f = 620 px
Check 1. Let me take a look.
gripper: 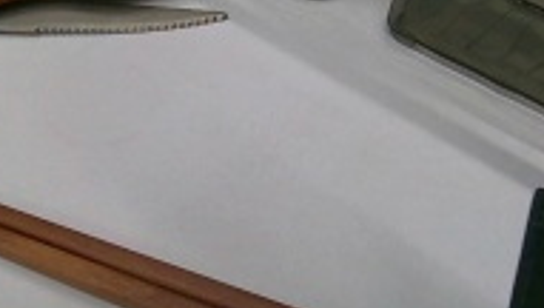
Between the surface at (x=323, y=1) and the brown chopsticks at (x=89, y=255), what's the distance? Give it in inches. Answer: 5.4 inches
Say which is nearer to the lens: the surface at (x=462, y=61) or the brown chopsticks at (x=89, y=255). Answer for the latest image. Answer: The brown chopsticks at (x=89, y=255)
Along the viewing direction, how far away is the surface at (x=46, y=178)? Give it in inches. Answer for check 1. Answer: 7.0 inches
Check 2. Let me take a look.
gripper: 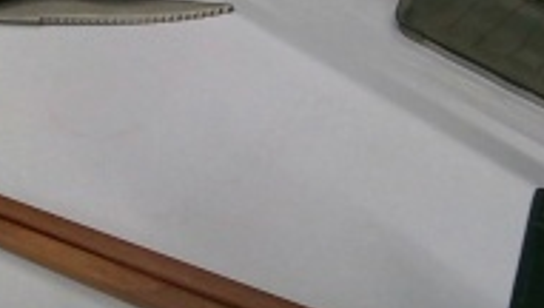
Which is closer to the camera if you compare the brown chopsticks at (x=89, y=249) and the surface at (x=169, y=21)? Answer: The brown chopsticks at (x=89, y=249)
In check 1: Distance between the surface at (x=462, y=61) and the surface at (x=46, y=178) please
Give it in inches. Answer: 5.5 inches
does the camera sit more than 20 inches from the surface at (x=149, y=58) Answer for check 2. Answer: Nope
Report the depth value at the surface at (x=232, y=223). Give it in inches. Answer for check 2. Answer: 6.7 inches
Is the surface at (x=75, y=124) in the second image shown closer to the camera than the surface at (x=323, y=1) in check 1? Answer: Yep
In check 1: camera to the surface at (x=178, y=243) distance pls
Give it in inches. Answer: 6.6 inches
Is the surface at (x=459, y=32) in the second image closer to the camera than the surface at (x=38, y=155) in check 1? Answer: Nope
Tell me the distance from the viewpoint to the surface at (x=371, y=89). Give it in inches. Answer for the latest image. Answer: 8.2 inches
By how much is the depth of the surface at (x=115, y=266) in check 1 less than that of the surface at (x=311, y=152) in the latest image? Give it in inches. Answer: 1.4 inches
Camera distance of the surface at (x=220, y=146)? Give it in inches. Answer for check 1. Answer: 7.5 inches
